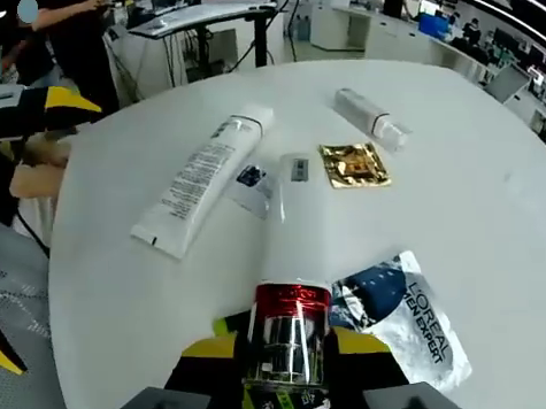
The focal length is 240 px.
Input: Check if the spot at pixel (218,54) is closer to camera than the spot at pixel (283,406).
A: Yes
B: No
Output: B
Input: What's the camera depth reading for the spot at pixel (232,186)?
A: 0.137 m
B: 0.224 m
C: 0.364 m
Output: B
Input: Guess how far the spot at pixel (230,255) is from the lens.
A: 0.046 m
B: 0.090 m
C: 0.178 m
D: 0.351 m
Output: C
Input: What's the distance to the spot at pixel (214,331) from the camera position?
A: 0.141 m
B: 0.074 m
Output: A
